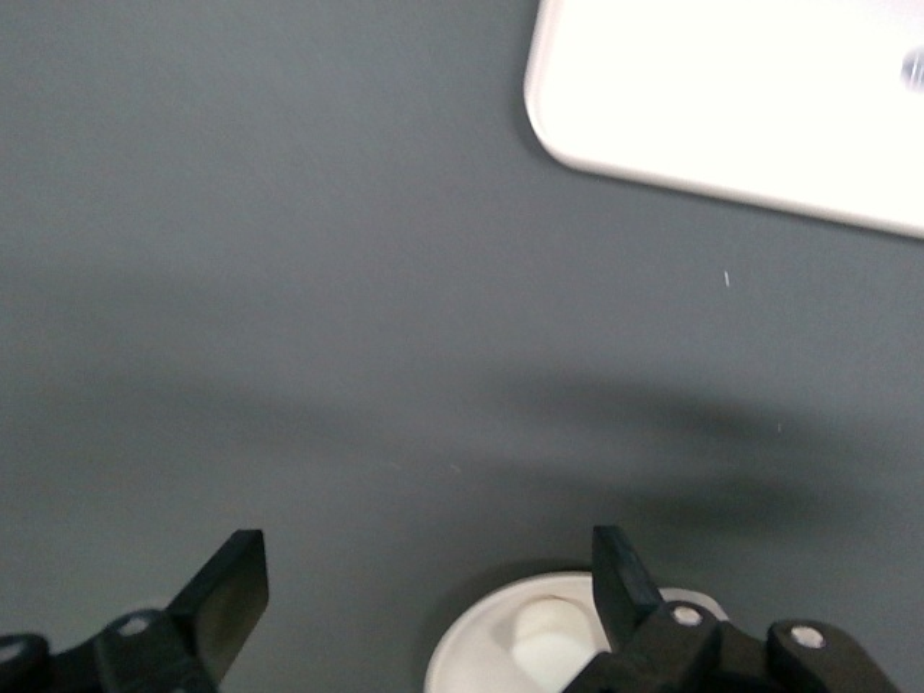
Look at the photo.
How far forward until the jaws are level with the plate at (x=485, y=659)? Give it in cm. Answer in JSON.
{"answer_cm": 20.9}
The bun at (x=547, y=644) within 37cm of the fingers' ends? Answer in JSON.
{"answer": true}
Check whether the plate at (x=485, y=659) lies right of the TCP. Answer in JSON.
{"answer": true}
